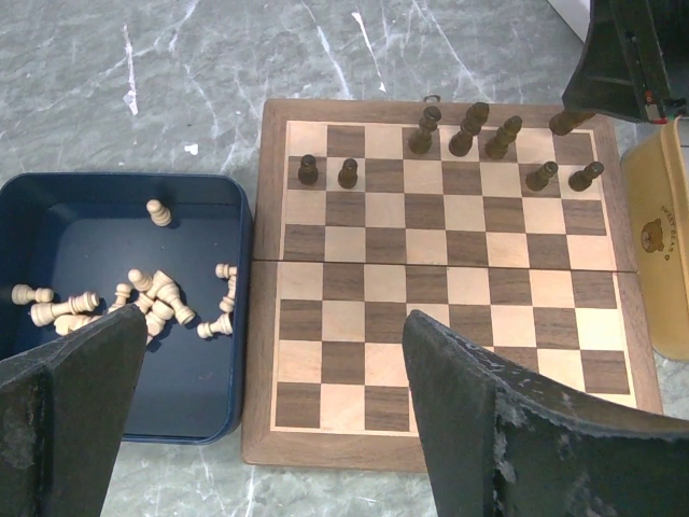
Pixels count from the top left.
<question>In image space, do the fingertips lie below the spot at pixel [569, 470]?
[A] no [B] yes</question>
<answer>[A] no</answer>
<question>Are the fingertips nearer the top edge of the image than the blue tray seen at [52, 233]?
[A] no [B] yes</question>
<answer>[A] no</answer>
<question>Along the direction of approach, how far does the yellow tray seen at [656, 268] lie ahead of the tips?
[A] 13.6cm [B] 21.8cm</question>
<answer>[A] 13.6cm</answer>
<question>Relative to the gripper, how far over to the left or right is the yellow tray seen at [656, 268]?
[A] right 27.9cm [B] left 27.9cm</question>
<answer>[A] right 27.9cm</answer>
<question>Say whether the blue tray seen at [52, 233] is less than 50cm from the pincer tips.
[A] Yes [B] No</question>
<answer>[A] Yes</answer>
